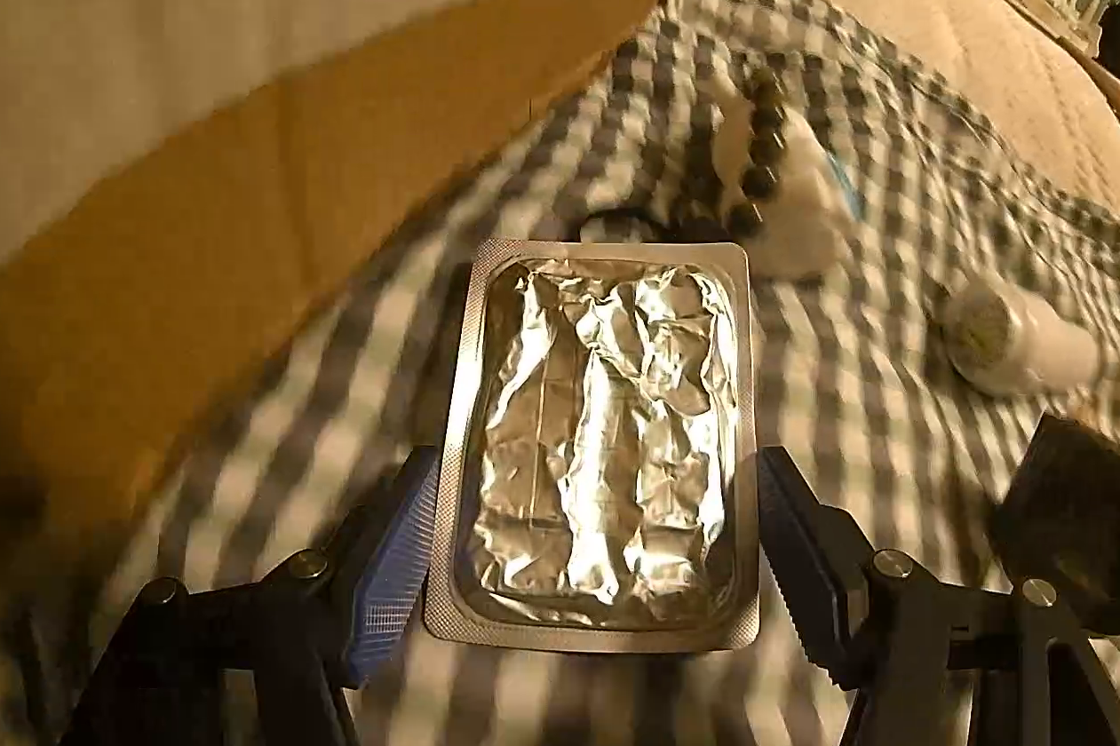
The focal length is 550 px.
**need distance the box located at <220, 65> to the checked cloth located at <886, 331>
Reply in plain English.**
In the real scene, the box located at <220, 65> and the checked cloth located at <886, 331> are separated by 20.1 cm, point to point.

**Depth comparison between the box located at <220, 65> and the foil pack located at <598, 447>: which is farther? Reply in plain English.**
Of the two, the box located at <220, 65> and the foil pack located at <598, 447>, the farther is the foil pack.

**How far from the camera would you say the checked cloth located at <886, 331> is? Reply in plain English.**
The camera sees the checked cloth located at <886, 331> at a depth of 17.9 cm.

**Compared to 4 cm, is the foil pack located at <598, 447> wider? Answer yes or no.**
yes

